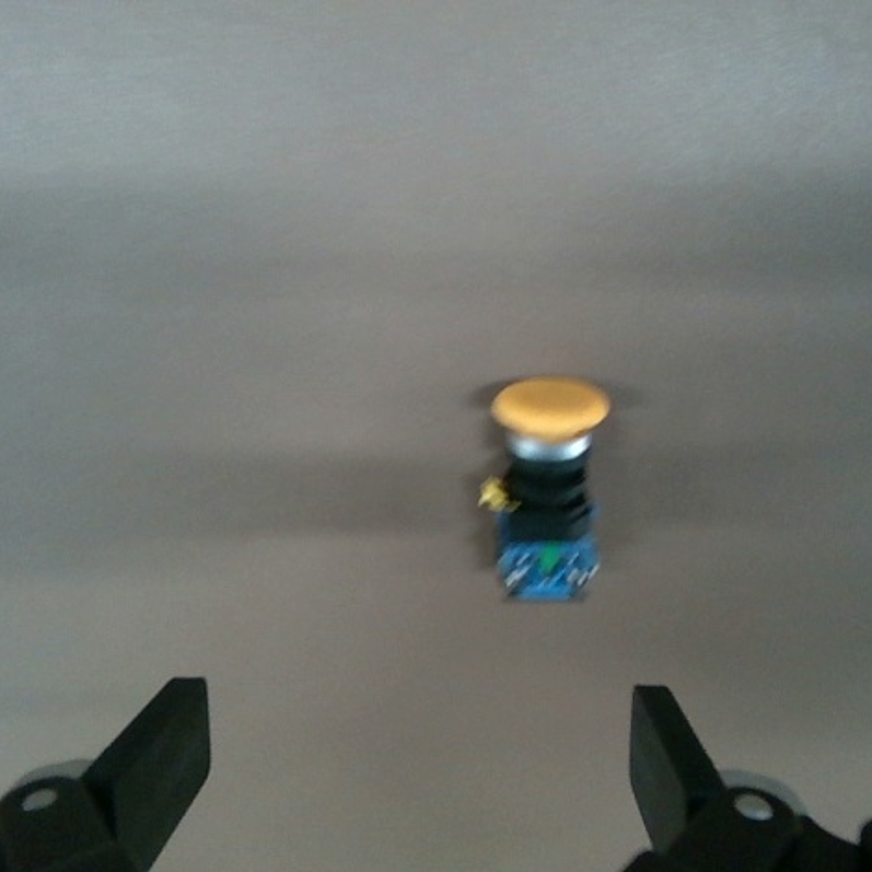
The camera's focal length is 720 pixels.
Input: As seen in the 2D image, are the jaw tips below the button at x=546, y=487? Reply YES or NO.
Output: YES.
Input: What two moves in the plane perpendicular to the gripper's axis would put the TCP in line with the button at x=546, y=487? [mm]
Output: You'd move 39 millimetres right and 42 millimetres up.
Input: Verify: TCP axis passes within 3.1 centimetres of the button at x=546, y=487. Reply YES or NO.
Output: NO
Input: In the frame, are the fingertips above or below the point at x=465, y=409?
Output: In the frame, the fingertips are below the point at x=465, y=409.
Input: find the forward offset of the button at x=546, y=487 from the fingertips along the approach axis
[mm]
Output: Around 100 millimetres forward.
